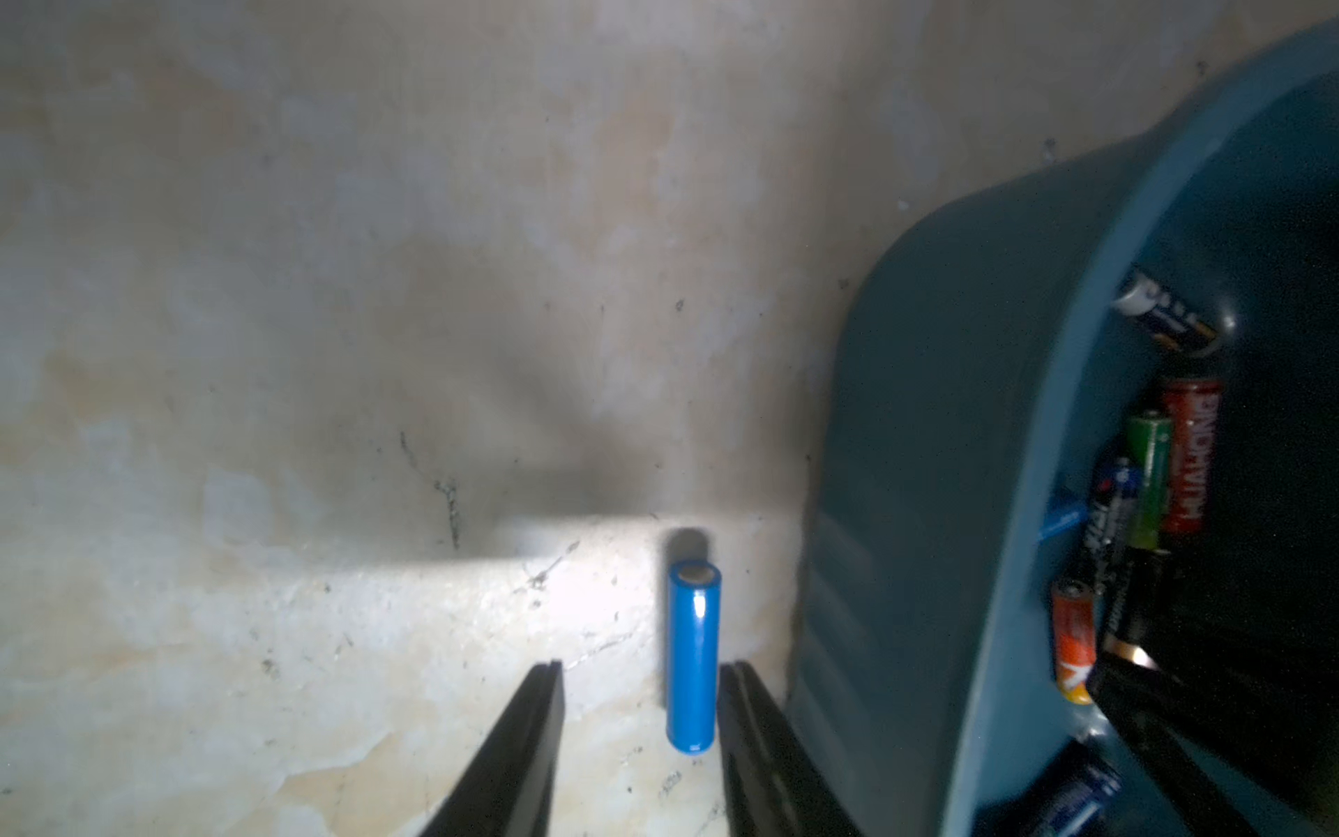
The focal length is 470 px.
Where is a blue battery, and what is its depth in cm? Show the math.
Pixel: (694, 652)
Edges: (692, 755), (694, 559)
Apparent size = √((694 - 692)² + (755 - 559)²) = 196 px
Physical size ≈ 5.1 cm
Distance = focal length × physical size / apparent size = 470 × 5.1 / 196 = 12.2 cm
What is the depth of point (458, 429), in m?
0.108
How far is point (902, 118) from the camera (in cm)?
11.5
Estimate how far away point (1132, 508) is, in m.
0.149
